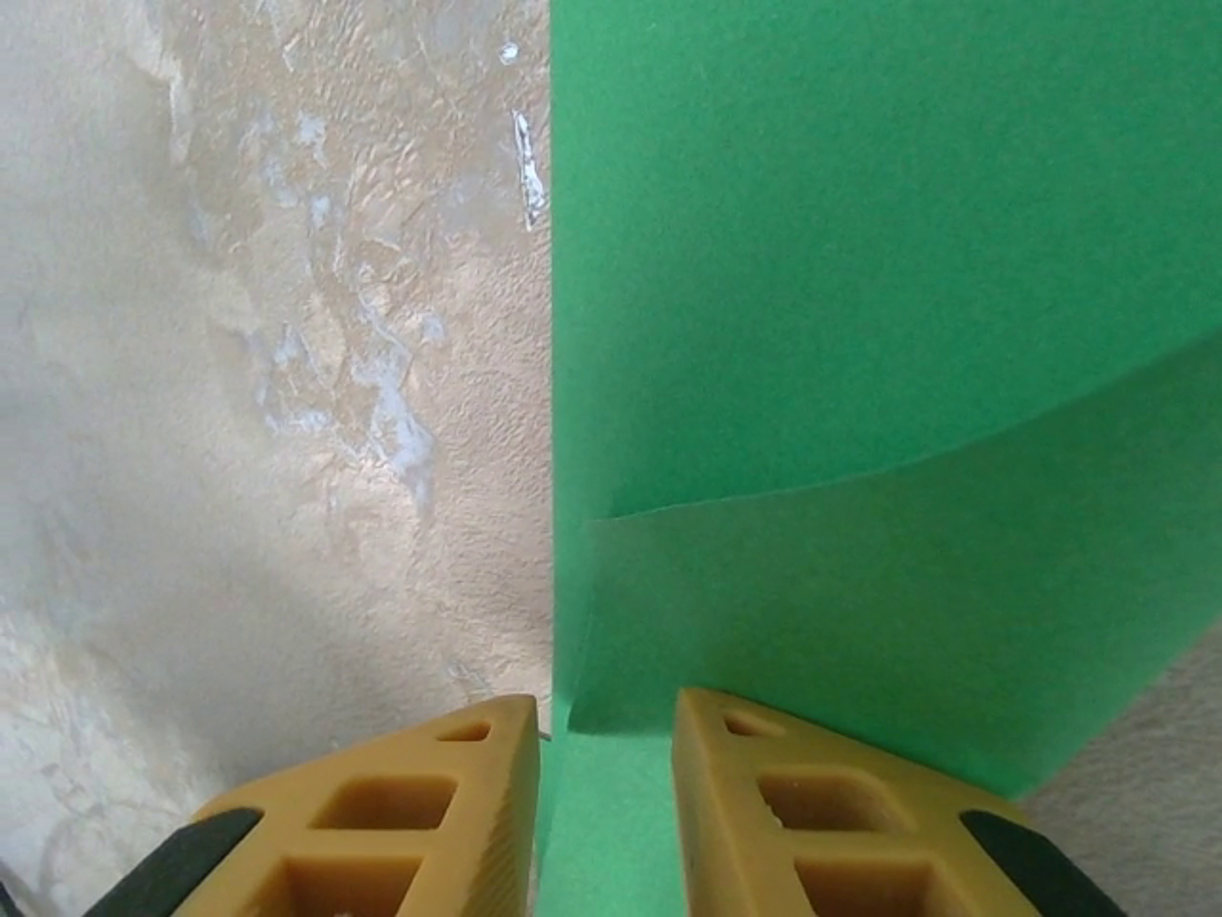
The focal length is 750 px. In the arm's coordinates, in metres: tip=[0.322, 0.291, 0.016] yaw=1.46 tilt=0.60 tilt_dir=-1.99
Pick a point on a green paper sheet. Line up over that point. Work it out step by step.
Green paper sheet: at (863, 234)
Going straight down, the gripper lands at: (615, 722)
Error right in the image ≈ 0.025 m
Error up in the image ≈ 0.059 m
Image right, in the arm's axes = (cos(yaw), sin(yaw)) = (cos(1.46), sin(1.46)) = (0.111, 0.994)
Image up, in the arm's axes = (-sin(yaw), cos(yaw)) = (-0.994, 0.111)
Move = error right * image right + error up * image up = 0.025 * (0.111, 0.994) + 0.059 * (-0.994, 0.111) = (-0.056, 0.031) m
Goal = tip + move = (0.322, 0.291) + (-0.056, 0.031) = (0.266, 0.322) m
Distance to move = sqrt((-0.056)^2 + 0.031^2) = 0.064 m
Lined up before moving (within 0.02 m)? 0.064 >= 0.02, so no
